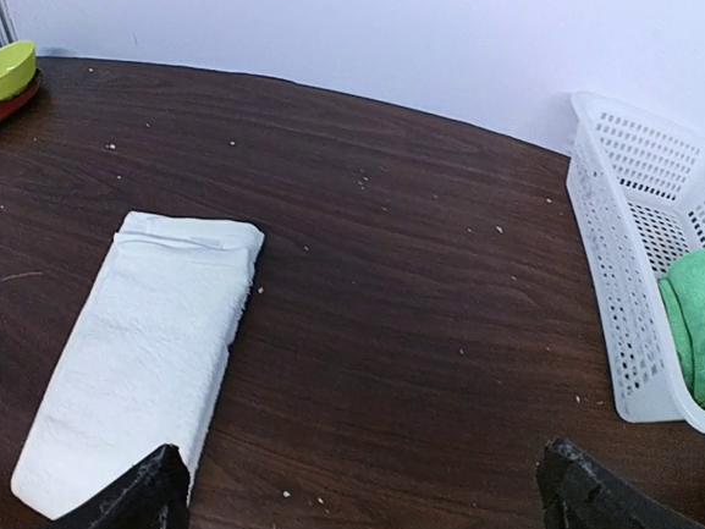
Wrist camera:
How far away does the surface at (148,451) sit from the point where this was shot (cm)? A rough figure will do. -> That's 22 cm.
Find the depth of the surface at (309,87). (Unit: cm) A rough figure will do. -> The camera is 48 cm from the surface at (309,87).
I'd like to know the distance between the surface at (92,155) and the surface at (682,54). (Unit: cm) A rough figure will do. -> About 65 cm, straight-line.
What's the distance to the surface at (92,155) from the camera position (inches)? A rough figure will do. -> 15 in from the camera.
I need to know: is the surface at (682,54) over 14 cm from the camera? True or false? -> True
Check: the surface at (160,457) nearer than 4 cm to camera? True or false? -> False
